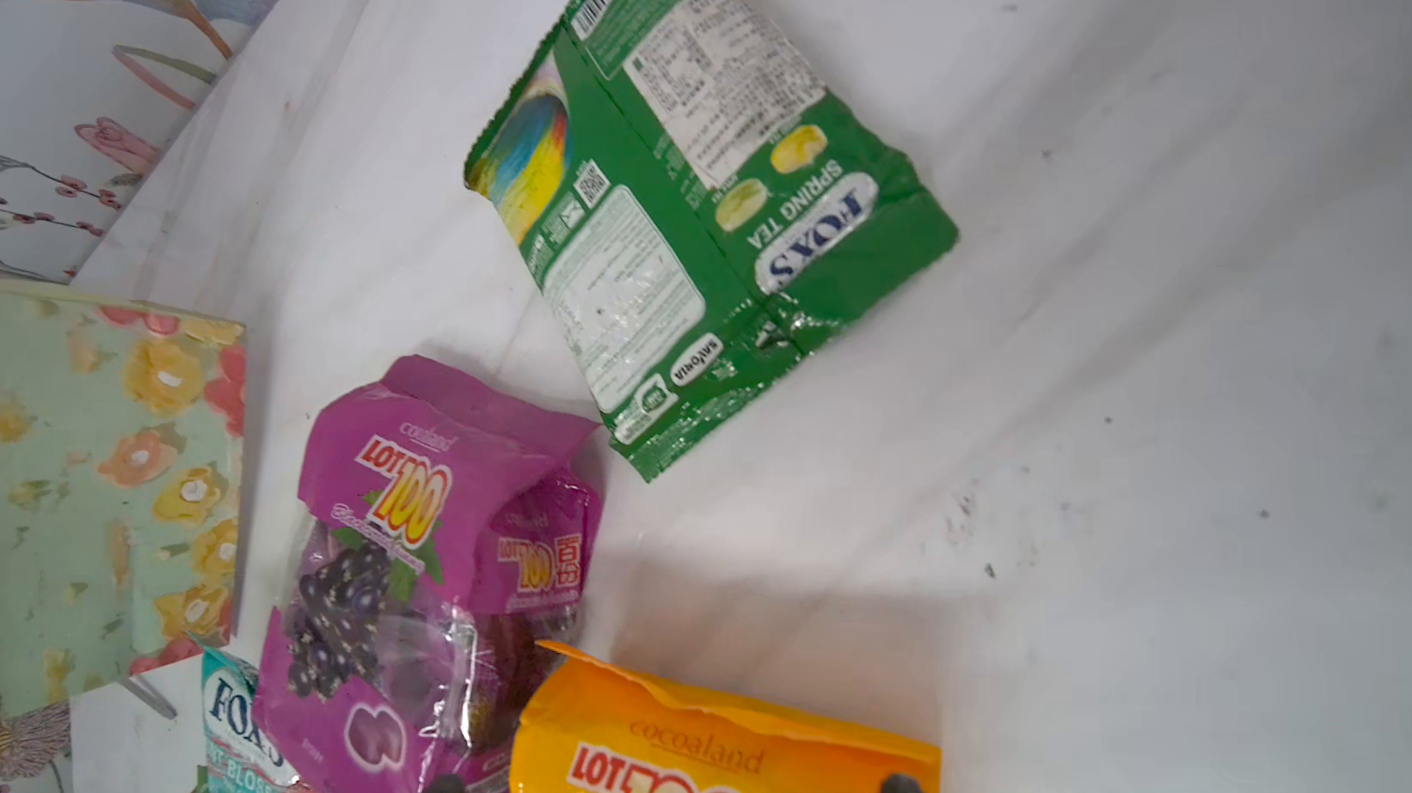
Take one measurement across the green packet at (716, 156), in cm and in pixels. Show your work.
Actual size ≈ 11.9 cm
Edges: (543, 291), (818, 78)
Size in pixels = sqrt((818 - 543)^2 + (291 - 78)^2) = 348 px
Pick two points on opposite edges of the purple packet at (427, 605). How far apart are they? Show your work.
Actual size ≈ 11.8 cm
Edges: (294, 576), (568, 637)
Size in pixels = sqrt((568 - 294)^2 + (637 - 576)^2) = 281 px
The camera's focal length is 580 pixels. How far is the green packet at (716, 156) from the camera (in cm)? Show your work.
Depth = focal length * actual size / size in pixels = 580 * 11.9 / 348 = 19.8 cm
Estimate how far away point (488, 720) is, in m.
0.21
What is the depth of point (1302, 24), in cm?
14.0
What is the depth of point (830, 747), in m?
0.16
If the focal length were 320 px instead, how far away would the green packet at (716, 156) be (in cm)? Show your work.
Depth = focal length * actual size / size in pixels = 320 * 11.9 / 348 = 10.9 cm
